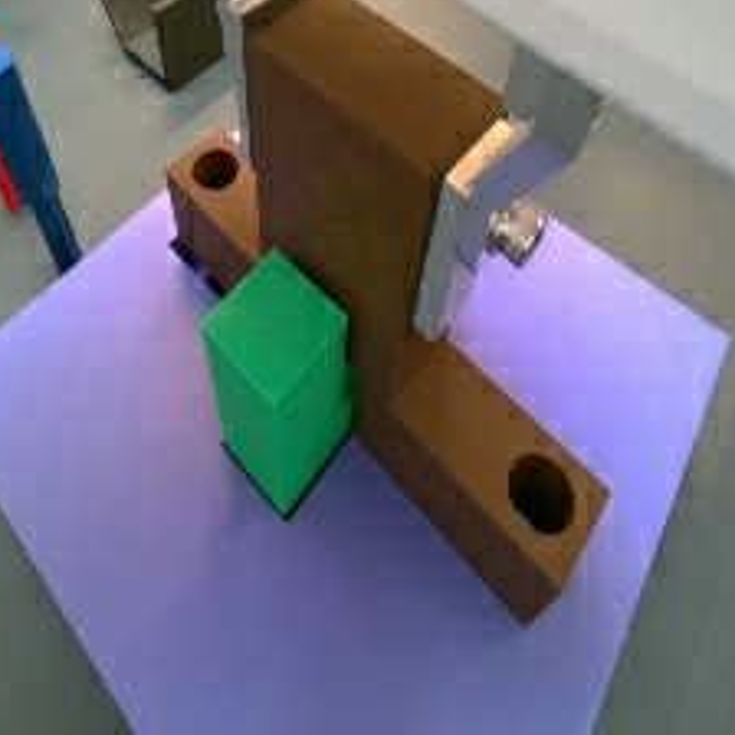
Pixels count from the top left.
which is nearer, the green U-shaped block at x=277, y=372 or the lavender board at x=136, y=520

green U-shaped block

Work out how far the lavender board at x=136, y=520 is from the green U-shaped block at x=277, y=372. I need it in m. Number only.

0.074

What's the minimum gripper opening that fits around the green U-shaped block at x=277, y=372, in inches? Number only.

2.4

